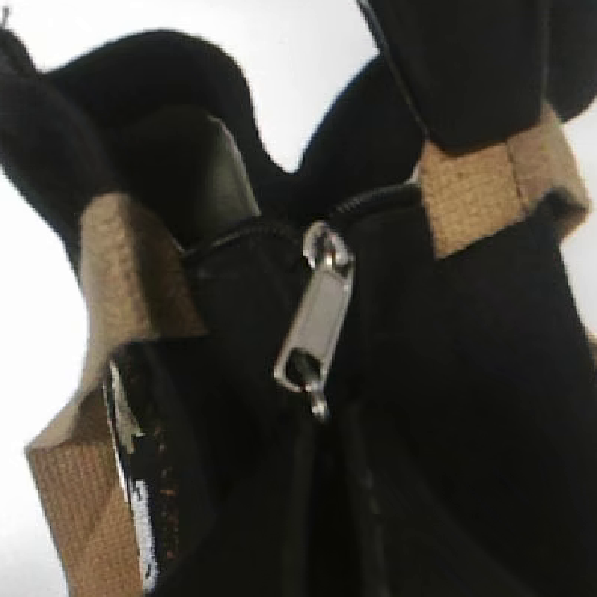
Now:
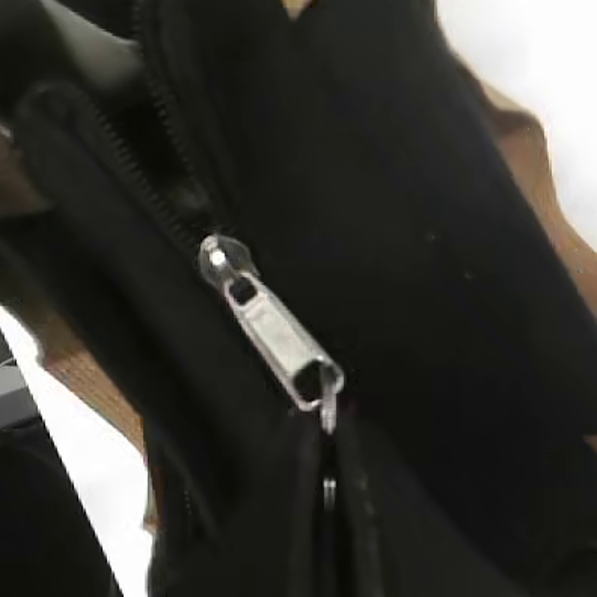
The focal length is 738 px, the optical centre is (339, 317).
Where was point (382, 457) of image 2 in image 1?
on the gripper
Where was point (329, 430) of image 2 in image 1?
on the gripper
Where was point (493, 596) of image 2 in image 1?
on the gripper
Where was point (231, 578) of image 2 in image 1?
on the gripper
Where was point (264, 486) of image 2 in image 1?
on the gripper
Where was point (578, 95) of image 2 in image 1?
out of view
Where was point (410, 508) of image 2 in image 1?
on the gripper
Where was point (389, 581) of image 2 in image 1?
on the gripper
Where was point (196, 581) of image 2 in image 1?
on the gripper
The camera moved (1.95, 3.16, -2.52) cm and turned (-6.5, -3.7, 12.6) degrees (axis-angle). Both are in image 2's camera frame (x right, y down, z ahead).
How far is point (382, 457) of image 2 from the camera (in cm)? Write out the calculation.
Match in image 1: it moves with the camera, so can't triangulate
Depth by eye ~ 10.1 cm
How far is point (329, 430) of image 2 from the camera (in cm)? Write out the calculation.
Match in image 1: it moves with the camera, so can't triangulate
Depth by eye ~ 10.9 cm
